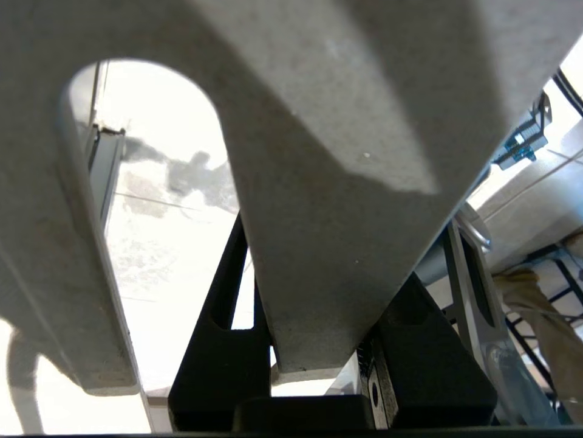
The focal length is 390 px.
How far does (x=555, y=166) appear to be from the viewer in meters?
1.307

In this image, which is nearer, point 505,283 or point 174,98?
point 174,98

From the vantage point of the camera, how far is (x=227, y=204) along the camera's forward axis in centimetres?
120.5

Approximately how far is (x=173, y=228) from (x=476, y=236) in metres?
0.921

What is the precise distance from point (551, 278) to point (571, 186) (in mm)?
593

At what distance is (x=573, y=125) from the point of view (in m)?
1.188

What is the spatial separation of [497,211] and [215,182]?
3.302ft

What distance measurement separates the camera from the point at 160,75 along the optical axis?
0.870 m

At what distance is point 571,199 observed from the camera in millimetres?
1451

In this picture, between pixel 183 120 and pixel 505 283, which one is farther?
pixel 505 283

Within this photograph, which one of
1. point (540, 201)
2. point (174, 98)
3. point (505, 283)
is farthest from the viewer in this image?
point (505, 283)

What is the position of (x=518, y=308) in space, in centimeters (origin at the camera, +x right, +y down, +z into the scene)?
(89.1, 35.2, 158.2)

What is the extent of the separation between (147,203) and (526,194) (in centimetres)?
126.6

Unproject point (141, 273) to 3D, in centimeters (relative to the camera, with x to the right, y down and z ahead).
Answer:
(-55.0, 19.9, 140.3)

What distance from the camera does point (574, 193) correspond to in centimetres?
142.9

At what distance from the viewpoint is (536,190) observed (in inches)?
54.41

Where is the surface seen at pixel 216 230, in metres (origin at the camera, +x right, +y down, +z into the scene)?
(-0.250, 0.038, 1.285)

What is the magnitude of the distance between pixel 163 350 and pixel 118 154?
4.093 ft

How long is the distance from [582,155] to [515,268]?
0.626 metres

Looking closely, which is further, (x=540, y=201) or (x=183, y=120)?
(x=540, y=201)

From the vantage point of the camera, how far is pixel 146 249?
4.290ft

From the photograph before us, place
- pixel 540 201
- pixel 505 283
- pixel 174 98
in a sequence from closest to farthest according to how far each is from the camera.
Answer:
1. pixel 174 98
2. pixel 540 201
3. pixel 505 283

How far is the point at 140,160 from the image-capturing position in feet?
3.401
